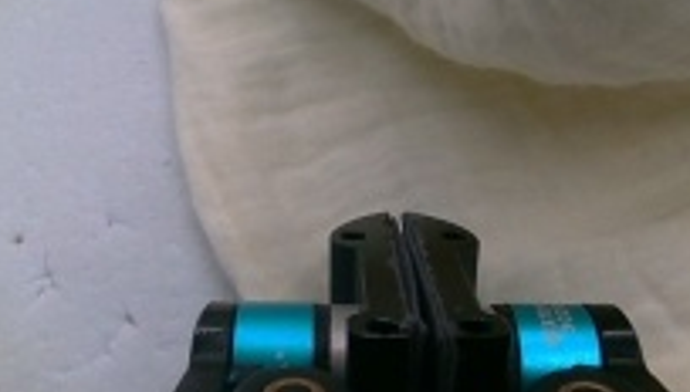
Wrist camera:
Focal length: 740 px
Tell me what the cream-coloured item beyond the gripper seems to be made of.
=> Soft fabric
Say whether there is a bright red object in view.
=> No, there isn't.
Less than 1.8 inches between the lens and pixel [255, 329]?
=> No
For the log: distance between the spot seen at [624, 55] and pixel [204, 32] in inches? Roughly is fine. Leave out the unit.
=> 3
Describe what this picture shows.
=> A black gripper with shiny blue parts is in front of a folded cream item lying on a pale, speckled surface.
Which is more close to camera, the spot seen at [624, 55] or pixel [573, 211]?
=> spot seen at [624, 55]
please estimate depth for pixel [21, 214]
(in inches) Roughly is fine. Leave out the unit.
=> 5
